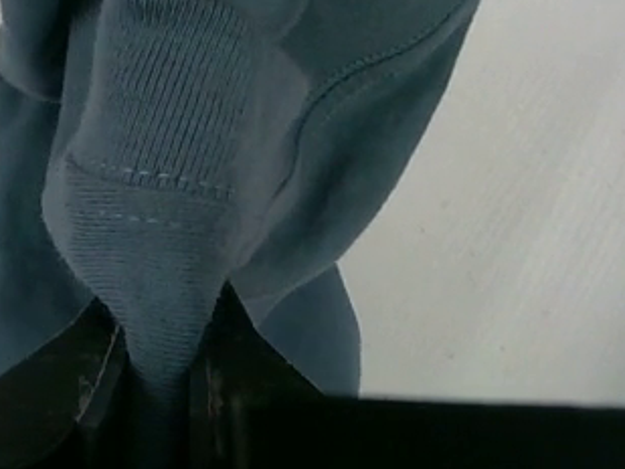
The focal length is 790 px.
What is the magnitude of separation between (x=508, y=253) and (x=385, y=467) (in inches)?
14.51

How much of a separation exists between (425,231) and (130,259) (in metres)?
0.305

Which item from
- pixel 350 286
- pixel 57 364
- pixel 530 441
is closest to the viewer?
pixel 530 441

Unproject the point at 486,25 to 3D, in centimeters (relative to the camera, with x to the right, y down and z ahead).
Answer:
(8.6, -10.6, 40.9)

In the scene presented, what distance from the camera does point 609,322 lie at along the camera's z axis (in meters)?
0.392

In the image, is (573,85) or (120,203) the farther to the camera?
(573,85)

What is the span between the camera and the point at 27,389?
0.261 ft

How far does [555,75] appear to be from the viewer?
408mm

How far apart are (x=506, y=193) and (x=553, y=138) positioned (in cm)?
3.6

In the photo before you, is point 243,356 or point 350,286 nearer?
point 243,356

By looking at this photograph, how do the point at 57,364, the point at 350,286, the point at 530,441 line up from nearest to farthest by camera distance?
the point at 530,441 → the point at 57,364 → the point at 350,286

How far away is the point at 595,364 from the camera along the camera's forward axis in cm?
38.9

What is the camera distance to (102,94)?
0.094 meters

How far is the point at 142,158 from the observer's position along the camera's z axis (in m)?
0.093

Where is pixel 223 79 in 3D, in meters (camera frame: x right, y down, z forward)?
(-0.011, -0.019, 0.095)

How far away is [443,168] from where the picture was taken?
1.300ft

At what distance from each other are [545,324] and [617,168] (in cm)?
8.4

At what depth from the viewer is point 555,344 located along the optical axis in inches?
15.29

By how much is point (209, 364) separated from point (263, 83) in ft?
0.120

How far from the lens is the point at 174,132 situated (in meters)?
0.093

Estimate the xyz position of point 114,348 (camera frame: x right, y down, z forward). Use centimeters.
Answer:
(-2.4, 1.4, 9.4)
